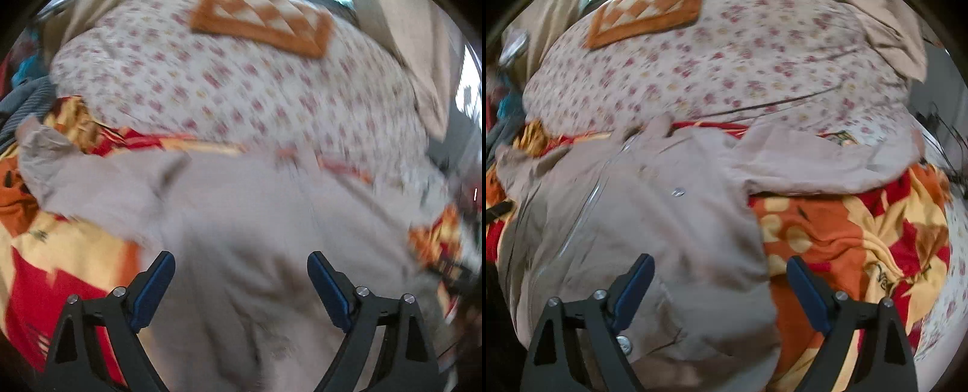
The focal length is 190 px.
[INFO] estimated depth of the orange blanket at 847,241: 171 millimeters
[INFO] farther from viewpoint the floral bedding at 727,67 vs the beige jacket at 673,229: The floral bedding
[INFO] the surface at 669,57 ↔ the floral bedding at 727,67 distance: 168 millimeters
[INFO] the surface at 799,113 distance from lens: 387 millimeters
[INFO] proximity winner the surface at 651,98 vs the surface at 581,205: The surface at 581,205
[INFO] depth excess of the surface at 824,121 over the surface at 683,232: 202 millimeters
